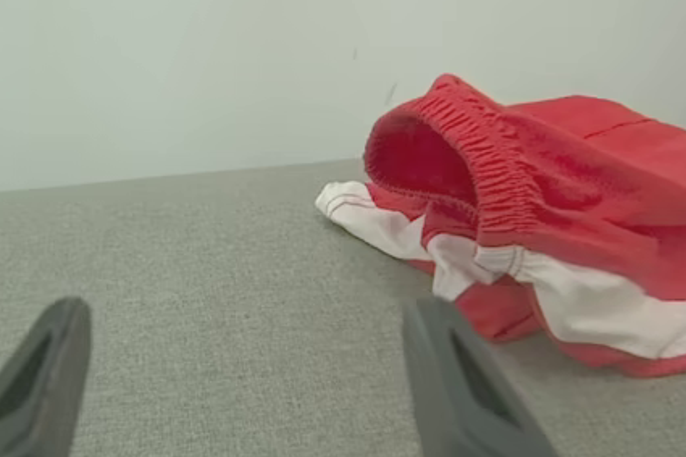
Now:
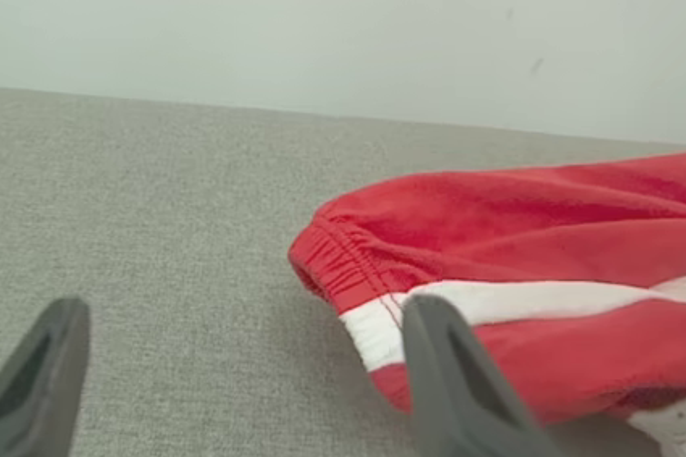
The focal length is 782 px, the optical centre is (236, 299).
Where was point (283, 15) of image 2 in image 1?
[144, 94]
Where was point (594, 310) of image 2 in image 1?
moved
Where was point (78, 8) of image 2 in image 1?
out of view
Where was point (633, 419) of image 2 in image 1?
hidden
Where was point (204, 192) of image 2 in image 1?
[81, 259]
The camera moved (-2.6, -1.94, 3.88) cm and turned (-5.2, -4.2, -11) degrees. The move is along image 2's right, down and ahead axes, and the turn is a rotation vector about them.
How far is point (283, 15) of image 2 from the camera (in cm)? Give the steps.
In image 1: (144, 94)
Lens distortion: small
Without the rotation = (144, 94) rotated by (5.2, 4.2, 11) degrees = (248, 9)
Parallax in x = 248 - 283 = -35 px
Pixels from centre = 248 - 236 = 12 px
Depth = (focal length × move right - pixels from centre × move ahead) / parallax = (782 × (-2.6) - 12 × 3.88) / (-35) = (-2033.2 - 46.56) / (-35) = -2079.76 / (-35) = 59.4 cm
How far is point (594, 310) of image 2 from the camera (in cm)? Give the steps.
In image 1: it moved, so can't triangulate
Depth by eye ≈ 22.0 cm
